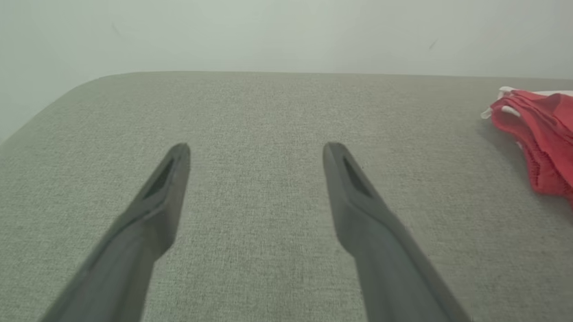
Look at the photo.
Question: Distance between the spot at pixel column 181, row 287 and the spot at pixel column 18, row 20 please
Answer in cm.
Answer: Best guess: 68.5 cm.

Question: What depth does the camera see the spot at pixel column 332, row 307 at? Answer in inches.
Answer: It's about 8.0 in away.

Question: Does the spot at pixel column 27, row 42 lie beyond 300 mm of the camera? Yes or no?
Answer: Yes.

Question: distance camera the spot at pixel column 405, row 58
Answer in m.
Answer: The depth is 0.641 m.

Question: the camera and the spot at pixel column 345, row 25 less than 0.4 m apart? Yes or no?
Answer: No.

